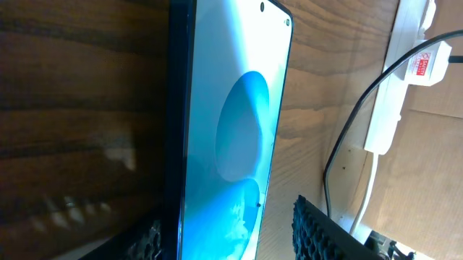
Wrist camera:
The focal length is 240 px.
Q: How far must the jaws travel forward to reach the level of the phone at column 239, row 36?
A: 19 millimeters
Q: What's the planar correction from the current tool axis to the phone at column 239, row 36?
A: right: 3 millimeters / up: 65 millimeters
